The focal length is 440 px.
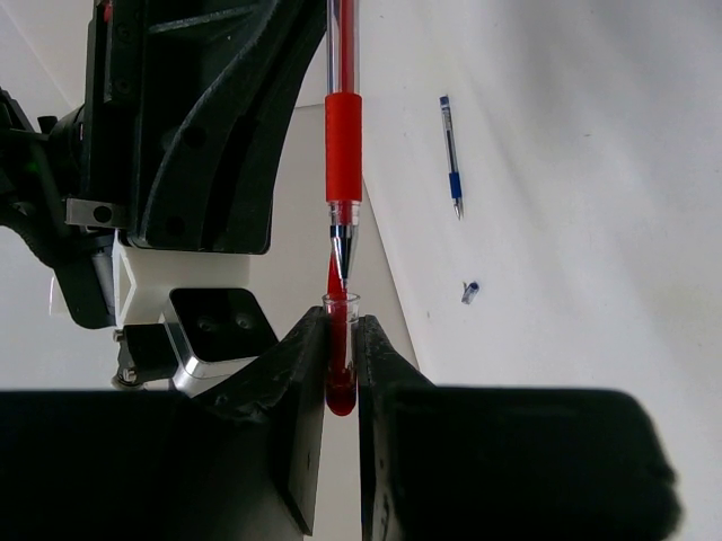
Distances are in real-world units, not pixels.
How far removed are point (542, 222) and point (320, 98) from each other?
77.3 centimetres

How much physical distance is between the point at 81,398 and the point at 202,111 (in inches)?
5.10

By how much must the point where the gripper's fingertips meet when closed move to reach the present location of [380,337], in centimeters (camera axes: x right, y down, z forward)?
(1.1, 0.0, -3.1)

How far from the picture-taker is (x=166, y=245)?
0.156 m

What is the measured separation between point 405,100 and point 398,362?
0.583m

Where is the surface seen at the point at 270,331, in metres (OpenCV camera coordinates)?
(-0.040, 0.026, 0.198)

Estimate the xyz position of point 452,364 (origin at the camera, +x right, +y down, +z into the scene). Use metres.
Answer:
(0.131, 0.129, 0.633)

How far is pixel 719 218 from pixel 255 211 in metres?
0.225

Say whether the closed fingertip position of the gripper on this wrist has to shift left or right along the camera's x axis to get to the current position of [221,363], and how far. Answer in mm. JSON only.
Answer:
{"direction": "left", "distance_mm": 48}

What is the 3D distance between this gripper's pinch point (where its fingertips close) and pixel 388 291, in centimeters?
72.7

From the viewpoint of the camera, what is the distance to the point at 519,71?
0.354 m

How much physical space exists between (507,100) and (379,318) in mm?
536

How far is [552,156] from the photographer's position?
335 mm

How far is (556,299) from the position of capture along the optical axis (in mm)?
364

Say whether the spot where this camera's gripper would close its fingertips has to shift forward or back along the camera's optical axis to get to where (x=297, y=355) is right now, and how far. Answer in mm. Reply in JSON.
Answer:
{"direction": "back", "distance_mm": 46}

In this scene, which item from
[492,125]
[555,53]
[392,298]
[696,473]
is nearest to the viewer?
[696,473]

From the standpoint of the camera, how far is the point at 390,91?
2.219 feet

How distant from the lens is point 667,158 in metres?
0.241

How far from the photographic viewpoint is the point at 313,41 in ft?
0.463

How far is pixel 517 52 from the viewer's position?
352 millimetres

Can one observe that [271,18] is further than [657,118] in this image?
No

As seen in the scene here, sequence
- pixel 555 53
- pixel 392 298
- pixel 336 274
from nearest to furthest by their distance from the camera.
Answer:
pixel 336 274 → pixel 555 53 → pixel 392 298

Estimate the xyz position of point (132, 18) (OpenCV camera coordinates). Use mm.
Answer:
(-80, -89, 153)

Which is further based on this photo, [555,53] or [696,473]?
[555,53]

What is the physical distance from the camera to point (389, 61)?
2.131ft

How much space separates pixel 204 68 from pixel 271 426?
14.2 centimetres

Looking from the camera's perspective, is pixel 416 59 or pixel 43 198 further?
pixel 416 59
